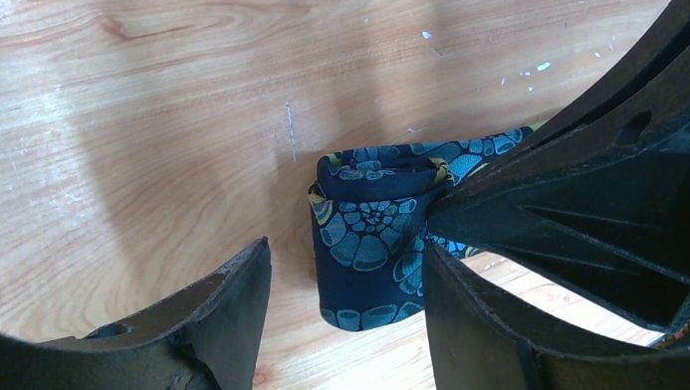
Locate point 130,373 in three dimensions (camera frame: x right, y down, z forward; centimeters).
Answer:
(-2.6, 2.2, 5.2)

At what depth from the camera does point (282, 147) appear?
0.546 ft

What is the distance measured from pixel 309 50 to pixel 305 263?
0.279 feet

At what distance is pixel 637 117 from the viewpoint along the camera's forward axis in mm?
96

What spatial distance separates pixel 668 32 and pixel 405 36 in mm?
97

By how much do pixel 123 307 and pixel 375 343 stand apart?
11.1cm

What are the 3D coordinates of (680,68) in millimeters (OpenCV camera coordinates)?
(70, -27, 88)

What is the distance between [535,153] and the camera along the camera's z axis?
12.4 cm

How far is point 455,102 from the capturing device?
194mm

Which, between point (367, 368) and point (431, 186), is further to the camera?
point (367, 368)

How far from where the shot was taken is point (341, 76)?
6.67 inches

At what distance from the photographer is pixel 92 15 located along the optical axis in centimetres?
13.3

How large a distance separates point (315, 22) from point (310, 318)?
121 mm

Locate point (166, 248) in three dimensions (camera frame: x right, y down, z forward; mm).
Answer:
(-65, 19, 156)

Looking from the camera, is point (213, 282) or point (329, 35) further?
point (329, 35)

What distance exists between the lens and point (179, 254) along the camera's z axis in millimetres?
159

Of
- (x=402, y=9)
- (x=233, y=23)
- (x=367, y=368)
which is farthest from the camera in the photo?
(x=367, y=368)

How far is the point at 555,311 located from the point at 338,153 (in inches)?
6.89

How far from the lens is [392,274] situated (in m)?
0.150

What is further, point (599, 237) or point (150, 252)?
point (150, 252)

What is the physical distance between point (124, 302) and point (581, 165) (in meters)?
0.153

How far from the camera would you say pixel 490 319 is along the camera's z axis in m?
0.082

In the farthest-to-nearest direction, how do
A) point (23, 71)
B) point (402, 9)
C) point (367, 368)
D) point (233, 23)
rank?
point (367, 368), point (402, 9), point (233, 23), point (23, 71)
